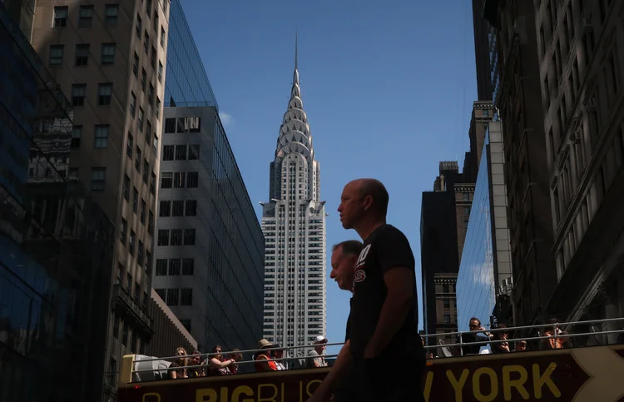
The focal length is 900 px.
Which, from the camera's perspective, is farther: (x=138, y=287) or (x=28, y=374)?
(x=138, y=287)

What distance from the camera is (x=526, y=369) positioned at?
17828 millimetres

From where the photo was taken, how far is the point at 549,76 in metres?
47.0

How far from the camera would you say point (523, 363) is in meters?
17.9

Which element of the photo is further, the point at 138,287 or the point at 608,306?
the point at 138,287

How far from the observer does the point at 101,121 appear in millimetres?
67812

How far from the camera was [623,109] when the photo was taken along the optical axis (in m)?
31.2

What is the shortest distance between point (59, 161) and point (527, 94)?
27.1 meters

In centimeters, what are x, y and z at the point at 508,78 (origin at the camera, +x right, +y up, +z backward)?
(1292, 803, -5916)

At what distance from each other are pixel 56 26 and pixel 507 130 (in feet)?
117

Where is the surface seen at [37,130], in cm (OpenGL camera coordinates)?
(-1428, 368, -4694)

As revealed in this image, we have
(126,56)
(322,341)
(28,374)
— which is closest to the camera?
(322,341)

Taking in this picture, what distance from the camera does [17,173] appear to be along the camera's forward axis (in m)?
43.6

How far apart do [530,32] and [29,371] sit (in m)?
34.4

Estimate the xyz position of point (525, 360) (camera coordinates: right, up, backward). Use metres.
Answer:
(4.24, -3.17, -17.89)

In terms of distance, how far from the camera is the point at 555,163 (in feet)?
151

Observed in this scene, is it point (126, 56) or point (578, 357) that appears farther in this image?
point (126, 56)

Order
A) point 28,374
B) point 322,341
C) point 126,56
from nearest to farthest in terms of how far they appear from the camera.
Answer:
point 322,341, point 28,374, point 126,56

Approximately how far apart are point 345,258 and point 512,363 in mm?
12287

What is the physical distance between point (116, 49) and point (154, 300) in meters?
21.1

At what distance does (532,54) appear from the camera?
54.1 meters

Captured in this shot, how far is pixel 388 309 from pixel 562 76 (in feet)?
134

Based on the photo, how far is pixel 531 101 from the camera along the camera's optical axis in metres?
52.4
